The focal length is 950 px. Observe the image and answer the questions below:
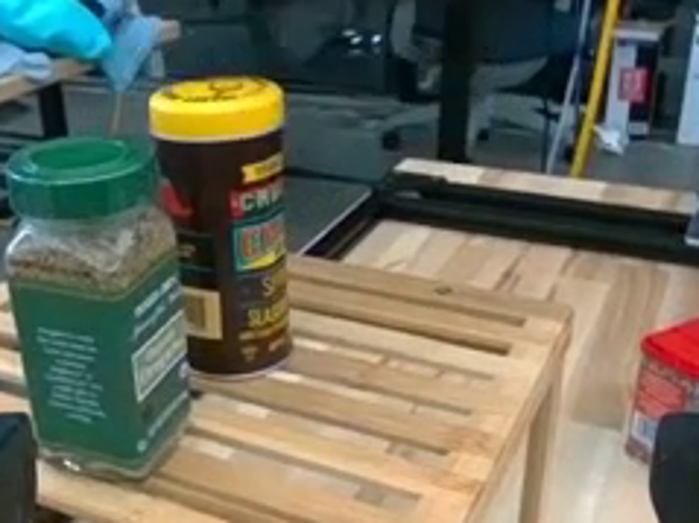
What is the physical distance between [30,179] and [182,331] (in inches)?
3.00

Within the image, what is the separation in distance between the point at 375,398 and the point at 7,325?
168mm

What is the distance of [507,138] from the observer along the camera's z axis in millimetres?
2913

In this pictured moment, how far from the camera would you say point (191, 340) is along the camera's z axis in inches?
14.34

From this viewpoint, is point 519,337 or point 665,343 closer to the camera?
point 519,337

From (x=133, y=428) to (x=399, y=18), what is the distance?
290.4 cm

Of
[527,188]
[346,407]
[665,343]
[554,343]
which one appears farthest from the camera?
[527,188]

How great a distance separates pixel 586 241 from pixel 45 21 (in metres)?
0.820

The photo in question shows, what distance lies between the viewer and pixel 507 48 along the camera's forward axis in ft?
8.547

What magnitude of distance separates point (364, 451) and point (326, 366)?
60mm

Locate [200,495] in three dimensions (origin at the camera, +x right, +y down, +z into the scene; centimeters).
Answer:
(-5.0, 7.8, 31.0)

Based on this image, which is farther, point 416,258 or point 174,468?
point 416,258

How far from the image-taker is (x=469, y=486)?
12.38 inches

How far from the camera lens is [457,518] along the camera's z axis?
299 mm

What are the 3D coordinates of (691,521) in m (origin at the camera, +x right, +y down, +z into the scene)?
(0.035, 0.027, 0.101)

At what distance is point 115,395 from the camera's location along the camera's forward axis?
292 mm

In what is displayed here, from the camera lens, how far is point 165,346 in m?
0.307

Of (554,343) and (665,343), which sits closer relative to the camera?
(554,343)

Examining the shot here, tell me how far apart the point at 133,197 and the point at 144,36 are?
4.221ft

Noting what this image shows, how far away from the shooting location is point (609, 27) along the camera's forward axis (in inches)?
46.12

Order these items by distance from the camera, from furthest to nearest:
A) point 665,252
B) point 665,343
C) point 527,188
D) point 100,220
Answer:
point 527,188, point 665,252, point 665,343, point 100,220

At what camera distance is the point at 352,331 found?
0.403 meters

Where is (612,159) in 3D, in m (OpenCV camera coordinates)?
(0.786, -0.307, 2.982)
